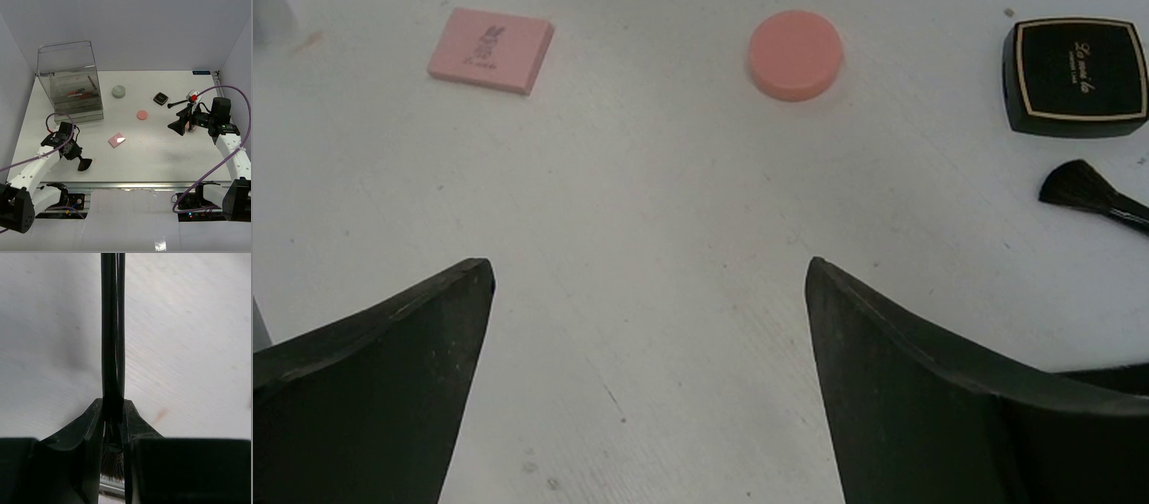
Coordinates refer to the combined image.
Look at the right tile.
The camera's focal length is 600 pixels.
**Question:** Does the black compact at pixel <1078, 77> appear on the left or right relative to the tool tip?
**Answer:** That's right.

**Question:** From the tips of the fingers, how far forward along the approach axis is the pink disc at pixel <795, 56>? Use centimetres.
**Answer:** Roughly 21.3 centimetres.

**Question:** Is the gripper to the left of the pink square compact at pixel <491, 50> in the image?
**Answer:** no

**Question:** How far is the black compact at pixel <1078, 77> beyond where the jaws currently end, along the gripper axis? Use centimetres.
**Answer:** About 17.9 centimetres, forward only.

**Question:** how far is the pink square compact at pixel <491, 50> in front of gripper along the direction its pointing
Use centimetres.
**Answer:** Roughly 24.9 centimetres.

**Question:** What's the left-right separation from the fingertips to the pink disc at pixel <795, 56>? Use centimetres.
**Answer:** 7.7 centimetres right, approximately.

